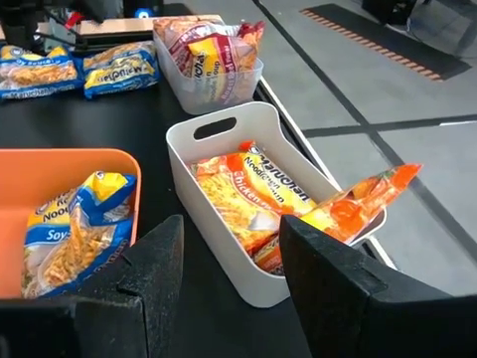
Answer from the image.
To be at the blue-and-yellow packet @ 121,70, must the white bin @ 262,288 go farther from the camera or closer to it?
Farther.
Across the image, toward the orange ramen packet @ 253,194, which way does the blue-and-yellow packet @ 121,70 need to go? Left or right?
Right.
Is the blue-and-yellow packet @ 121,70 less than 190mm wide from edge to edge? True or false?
True.
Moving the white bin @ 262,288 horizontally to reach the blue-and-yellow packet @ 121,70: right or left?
Left.
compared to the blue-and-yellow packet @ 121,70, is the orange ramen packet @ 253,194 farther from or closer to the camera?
Closer.
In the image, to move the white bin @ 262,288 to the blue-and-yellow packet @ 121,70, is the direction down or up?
Up.
